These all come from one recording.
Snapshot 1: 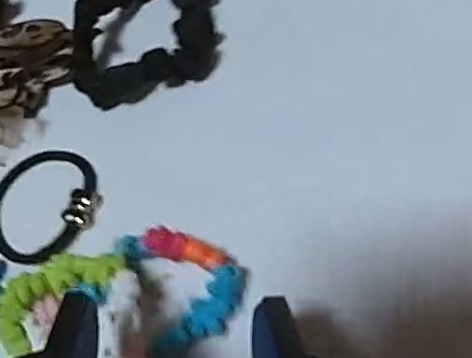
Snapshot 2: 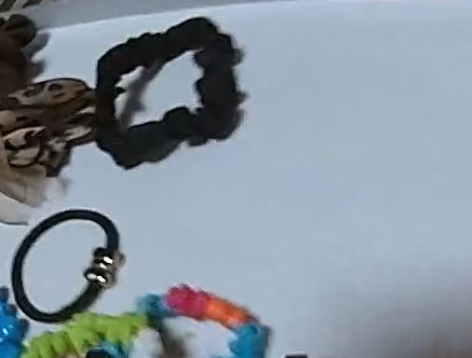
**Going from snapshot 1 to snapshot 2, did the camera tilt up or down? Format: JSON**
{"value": "up"}

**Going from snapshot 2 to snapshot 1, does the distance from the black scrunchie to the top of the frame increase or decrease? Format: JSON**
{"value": "decrease"}

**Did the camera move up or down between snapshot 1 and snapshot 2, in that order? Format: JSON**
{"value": "up"}

